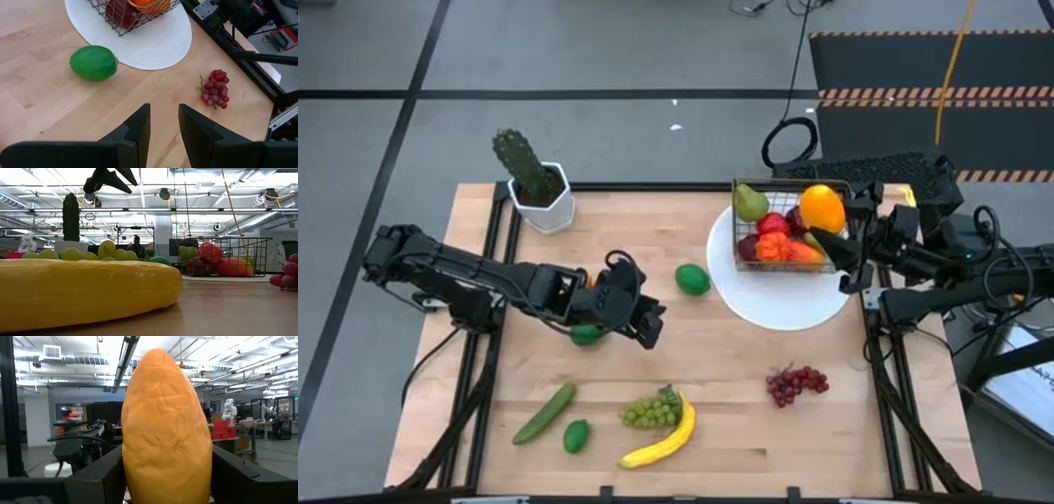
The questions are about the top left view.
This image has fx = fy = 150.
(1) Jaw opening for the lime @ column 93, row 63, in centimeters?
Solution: Just about 8.3 cm.
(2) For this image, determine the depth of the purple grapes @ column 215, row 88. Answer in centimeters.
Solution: It's about 39.3 cm away.
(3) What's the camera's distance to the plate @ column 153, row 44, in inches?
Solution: Estimated at 16.2 in.
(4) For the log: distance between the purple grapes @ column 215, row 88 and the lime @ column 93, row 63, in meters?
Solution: My estimate is 0.302 m.
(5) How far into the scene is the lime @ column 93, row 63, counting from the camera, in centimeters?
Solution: Somewhere near 26.6 cm.
